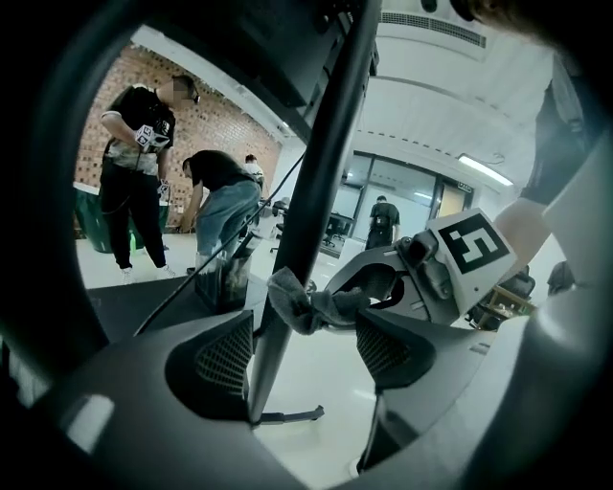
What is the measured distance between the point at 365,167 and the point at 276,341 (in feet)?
12.950

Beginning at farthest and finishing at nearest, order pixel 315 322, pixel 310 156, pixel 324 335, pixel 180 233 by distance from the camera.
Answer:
1. pixel 180 233
2. pixel 324 335
3. pixel 310 156
4. pixel 315 322

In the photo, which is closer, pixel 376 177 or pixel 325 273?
pixel 325 273

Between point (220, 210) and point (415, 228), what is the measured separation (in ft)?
12.171

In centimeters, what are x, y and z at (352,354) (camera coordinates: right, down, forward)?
(35.1, 83.7, 89.1)

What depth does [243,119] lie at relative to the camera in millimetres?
2341

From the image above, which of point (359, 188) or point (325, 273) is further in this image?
point (359, 188)

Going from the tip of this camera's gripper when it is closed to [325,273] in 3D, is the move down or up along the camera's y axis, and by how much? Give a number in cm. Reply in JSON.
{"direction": "down", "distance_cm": 45.4}

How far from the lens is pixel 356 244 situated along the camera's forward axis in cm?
266.6

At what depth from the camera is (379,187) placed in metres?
3.139

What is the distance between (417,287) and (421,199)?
389.5 cm

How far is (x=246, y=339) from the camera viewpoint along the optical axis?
7.2 centimetres

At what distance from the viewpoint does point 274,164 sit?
3.647m

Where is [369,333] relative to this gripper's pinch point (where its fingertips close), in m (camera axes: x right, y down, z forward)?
(0.028, -0.002, -0.041)

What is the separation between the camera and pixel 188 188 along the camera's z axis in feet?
6.263

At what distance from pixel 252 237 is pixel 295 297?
5.28 inches

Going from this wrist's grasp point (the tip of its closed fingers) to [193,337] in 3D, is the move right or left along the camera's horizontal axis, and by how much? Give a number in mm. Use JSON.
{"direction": "left", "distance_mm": 51}

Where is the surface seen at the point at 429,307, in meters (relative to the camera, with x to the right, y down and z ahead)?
(0.111, 0.058, 0.099)

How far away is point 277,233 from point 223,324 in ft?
11.099

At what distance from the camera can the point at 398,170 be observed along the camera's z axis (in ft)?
9.621

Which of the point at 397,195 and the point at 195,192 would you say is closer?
the point at 195,192

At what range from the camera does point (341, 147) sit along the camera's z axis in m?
0.143

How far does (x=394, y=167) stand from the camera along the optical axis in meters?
2.963

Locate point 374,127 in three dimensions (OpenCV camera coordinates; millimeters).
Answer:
(1440, -2395, 2372)

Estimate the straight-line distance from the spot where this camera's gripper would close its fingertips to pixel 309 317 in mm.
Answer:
18

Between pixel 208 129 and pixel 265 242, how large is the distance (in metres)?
2.451

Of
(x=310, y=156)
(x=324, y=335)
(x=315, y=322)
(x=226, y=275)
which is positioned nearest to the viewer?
(x=315, y=322)
